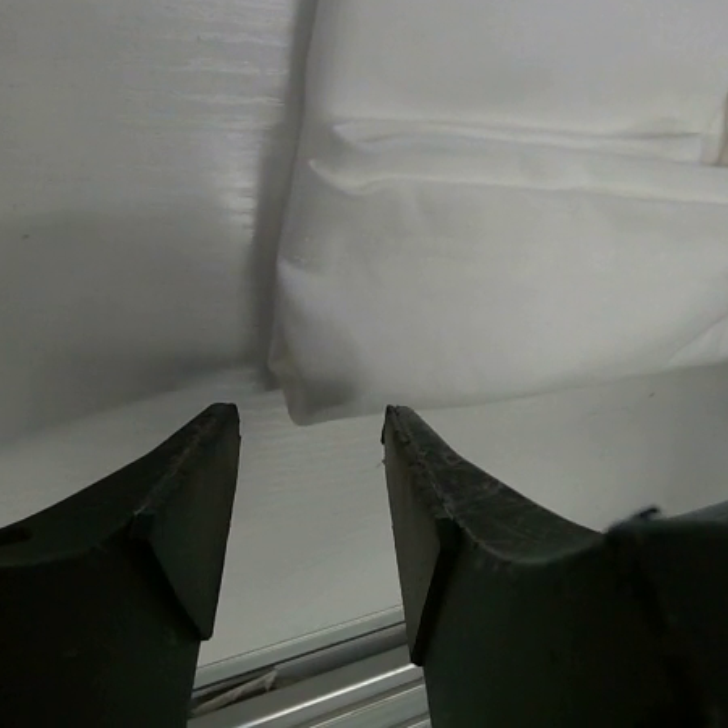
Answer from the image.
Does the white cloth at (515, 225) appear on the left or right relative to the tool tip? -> It's right for the white cloth at (515, 225).
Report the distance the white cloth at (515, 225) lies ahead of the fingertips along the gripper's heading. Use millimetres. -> About 53 mm along the axis.
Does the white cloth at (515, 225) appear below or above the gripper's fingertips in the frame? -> The white cloth at (515, 225) appears above the gripper's fingertips in the frame.
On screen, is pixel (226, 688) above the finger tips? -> No.
